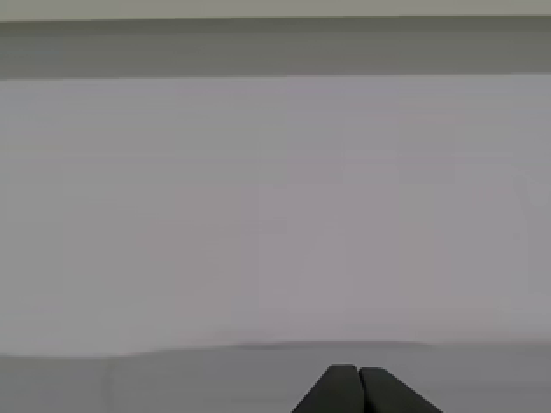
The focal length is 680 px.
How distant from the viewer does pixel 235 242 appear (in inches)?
20.74

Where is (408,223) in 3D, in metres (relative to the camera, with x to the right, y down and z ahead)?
(0.101, 0.013, 0.516)

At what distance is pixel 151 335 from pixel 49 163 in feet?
0.528

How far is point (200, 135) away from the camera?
1.627 ft

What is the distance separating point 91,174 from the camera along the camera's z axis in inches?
20.07

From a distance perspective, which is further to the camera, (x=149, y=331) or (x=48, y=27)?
(x=149, y=331)

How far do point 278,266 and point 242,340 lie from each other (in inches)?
3.01

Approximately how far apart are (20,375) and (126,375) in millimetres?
90

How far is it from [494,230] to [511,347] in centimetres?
11.6

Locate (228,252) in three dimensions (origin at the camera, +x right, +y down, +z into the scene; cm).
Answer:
(-3.7, 3.7, 53.0)

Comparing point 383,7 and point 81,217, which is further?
point 81,217

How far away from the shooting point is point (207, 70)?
47.8 centimetres

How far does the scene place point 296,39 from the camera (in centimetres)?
46.7

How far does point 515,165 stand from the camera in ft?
1.621

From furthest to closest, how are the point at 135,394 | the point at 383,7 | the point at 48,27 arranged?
the point at 135,394 > the point at 48,27 > the point at 383,7

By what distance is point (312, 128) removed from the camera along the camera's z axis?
49.0 cm

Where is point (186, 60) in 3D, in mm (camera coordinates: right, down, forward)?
(-61, -98, 476)

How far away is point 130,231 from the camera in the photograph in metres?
0.526

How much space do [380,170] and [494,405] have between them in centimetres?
20.1

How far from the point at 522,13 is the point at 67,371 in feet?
1.430

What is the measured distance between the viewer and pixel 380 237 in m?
0.522

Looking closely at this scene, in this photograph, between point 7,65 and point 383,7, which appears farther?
point 7,65

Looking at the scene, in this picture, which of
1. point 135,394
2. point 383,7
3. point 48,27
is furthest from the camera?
point 135,394
